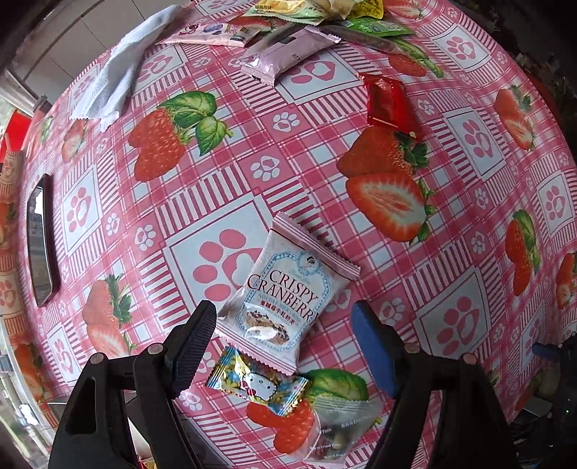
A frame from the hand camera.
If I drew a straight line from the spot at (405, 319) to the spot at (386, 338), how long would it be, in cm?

6.4 cm.

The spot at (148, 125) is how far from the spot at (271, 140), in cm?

11.6 cm.

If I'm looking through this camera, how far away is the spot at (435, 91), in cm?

14.3 cm.

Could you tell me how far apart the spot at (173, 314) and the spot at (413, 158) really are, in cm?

20.4 cm.

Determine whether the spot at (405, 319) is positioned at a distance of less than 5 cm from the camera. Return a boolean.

False

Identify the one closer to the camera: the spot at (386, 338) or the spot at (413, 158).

The spot at (386, 338).

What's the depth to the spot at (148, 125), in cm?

14.8 cm.

